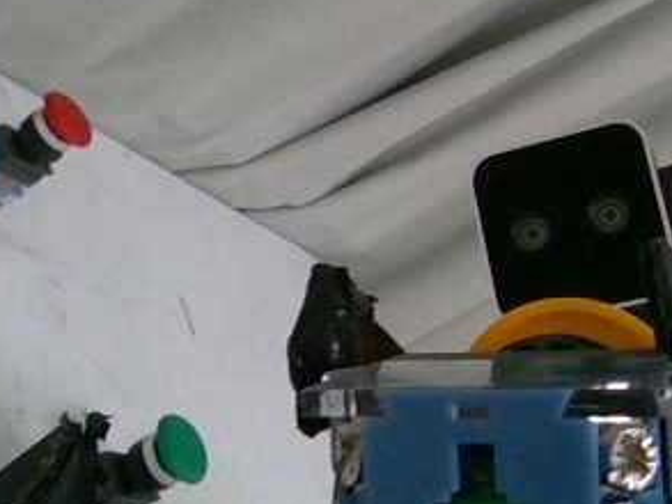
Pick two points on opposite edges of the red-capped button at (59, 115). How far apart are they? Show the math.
Physical span: about 3.5 cm
Edges: (44, 100), (88, 144)
Span in pixels = sqrt((88 - 44)^2 + (144 - 100)^2) = 62 px
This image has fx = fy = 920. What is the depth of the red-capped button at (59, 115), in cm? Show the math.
Depth = focal length * physical span / span in pixels = 920 * 3.5 / 62 = 51.9 cm
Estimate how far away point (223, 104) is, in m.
0.738
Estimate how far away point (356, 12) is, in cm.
68.7
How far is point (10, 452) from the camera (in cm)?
46.3
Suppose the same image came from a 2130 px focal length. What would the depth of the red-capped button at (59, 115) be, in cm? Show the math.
Depth = focal length * physical span / span in pixels = 2130 * 3.5 / 62 = 120.2 cm
